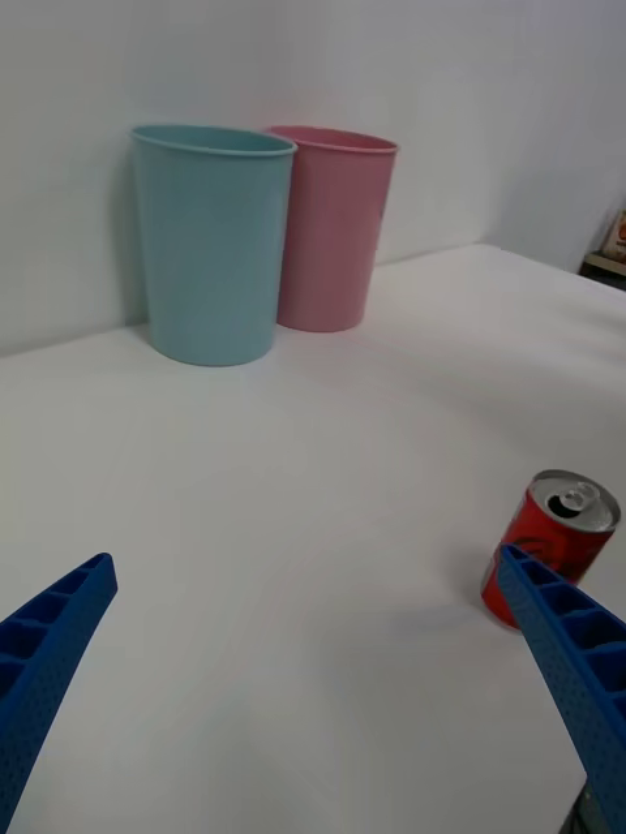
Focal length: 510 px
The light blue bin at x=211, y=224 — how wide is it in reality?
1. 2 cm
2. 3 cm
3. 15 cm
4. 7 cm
3. 15 cm
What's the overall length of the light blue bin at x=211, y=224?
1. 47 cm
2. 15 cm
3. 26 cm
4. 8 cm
3. 26 cm
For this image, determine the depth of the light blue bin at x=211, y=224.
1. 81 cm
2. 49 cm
2. 49 cm
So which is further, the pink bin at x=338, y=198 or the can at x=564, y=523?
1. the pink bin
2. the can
1. the pink bin
